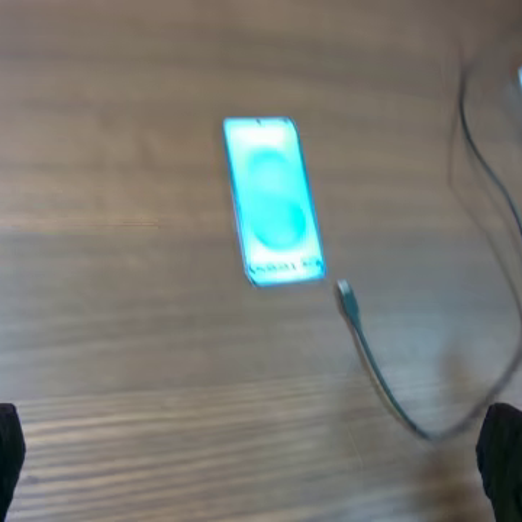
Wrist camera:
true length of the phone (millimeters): 150
